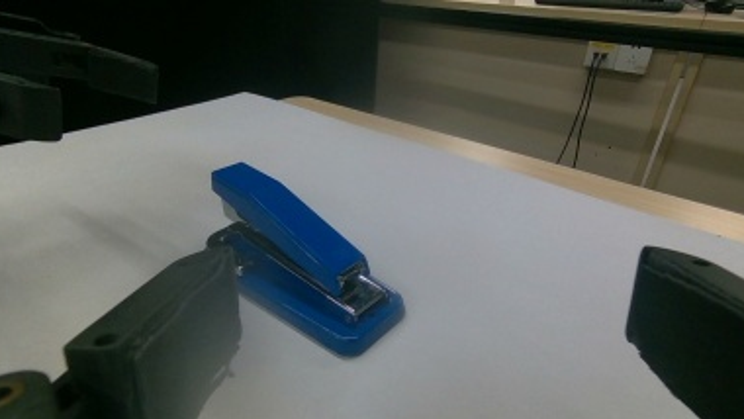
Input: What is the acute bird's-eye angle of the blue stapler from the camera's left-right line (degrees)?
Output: ~35°
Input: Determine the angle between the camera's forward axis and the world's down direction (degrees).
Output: ~61°
